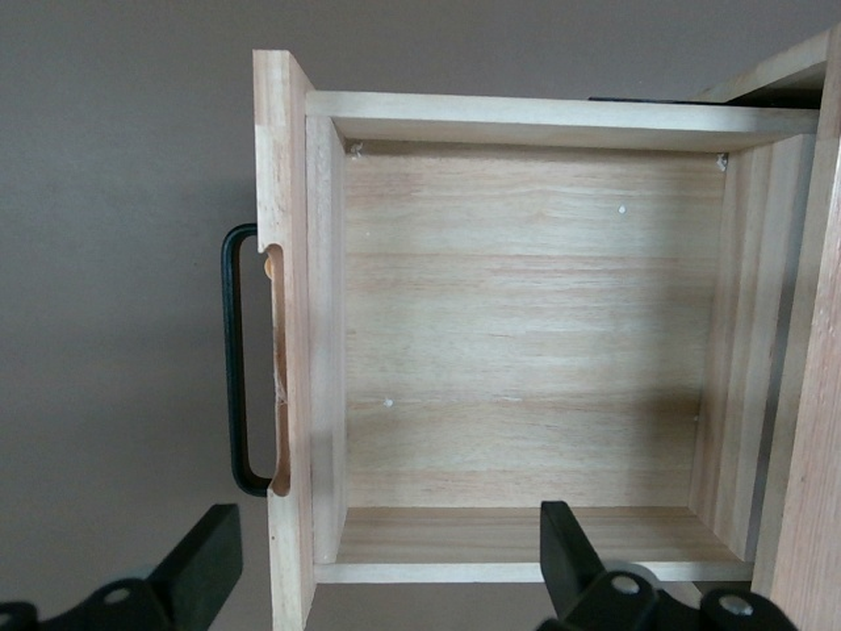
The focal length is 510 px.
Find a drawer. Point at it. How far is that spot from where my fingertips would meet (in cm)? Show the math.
Where the fingertips would meet: at (386, 486), depth ~ 16.3 cm
Drawer: at (532, 295), depth ~ 35.6 cm
Ahead = object depth - fingertip depth = 35.6 - 16.3 = 19.3 cm
Right of the fingertips ~ 8.8 cm
Down from the fingertips ~ -7.2 cm
Straight-line distance = sqrt(ahead**2 + right**2 + down**2) = sqrt(19.3**2 + 8.8**2 + (-7.2)**2) = 22.4 cm
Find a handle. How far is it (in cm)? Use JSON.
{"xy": [255, 485], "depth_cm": 31.7}
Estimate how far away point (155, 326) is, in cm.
56.2
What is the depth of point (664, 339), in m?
0.364
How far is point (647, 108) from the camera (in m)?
0.273
